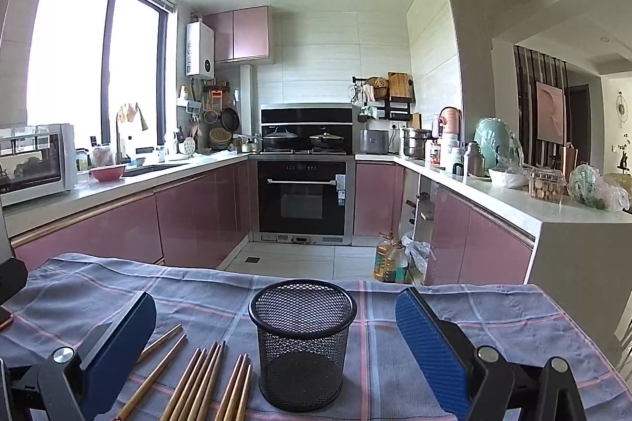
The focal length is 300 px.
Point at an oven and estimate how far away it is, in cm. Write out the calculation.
Position in the image: (302, 192)
Edge pixels: (257, 197), (353, 201)
Apparent size = √((353 − 257)² + (201 − 197)²) = 96 px
True size ≈ 81.0 cm
Distance = focal length × true size / apparent size = 300 × 81.0 / 96 = 253.1 cm
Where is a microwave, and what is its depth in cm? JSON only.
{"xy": [35, 157], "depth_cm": 72.3}
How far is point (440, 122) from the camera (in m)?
1.638
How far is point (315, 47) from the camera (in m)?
2.625
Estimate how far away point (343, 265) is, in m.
2.129
